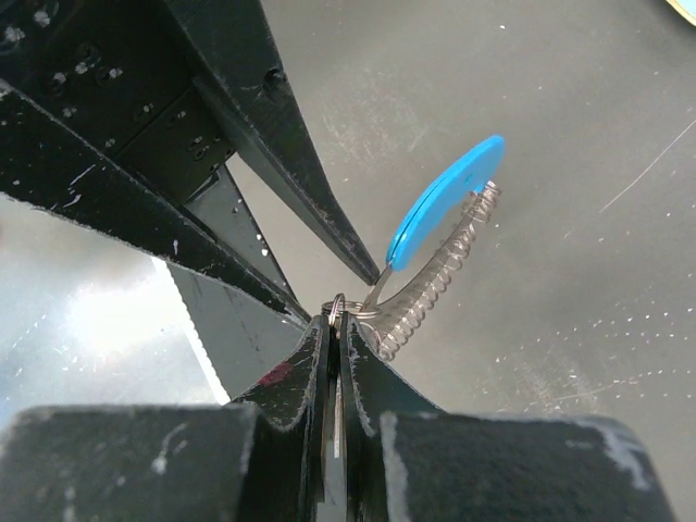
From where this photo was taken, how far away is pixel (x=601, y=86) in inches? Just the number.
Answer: 13.1
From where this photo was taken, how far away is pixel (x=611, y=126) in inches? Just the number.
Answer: 13.0
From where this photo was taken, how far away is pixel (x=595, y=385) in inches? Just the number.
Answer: 12.9
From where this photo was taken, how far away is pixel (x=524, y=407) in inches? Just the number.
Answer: 13.6
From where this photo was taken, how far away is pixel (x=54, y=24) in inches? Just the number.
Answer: 3.4
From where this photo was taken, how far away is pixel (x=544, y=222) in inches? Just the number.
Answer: 13.5
